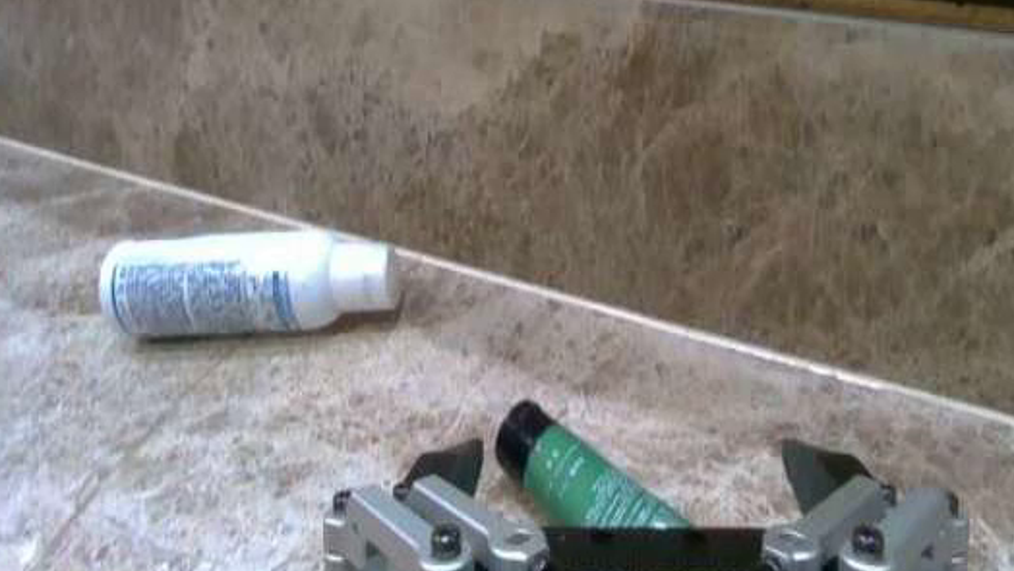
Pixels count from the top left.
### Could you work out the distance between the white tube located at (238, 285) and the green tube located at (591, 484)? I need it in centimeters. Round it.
around 19 cm

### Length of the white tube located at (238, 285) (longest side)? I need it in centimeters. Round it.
around 14 cm

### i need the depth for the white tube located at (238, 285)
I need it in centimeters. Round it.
around 30 cm

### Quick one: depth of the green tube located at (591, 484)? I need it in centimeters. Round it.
around 23 cm

